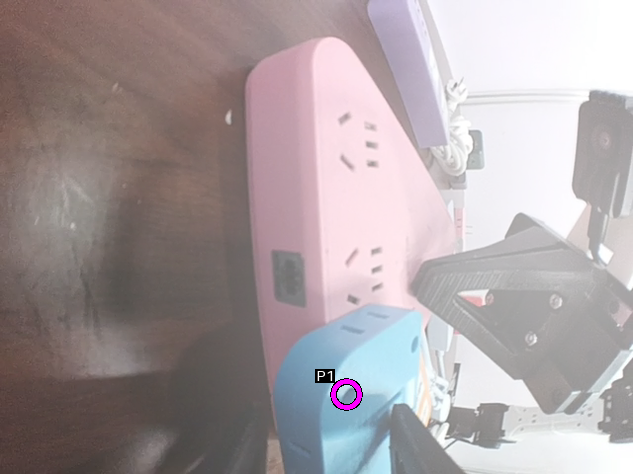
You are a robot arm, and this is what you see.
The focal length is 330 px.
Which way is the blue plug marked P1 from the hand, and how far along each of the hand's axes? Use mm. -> right by 4 millimeters; up by 24 millimeters; back by 10 millimeters
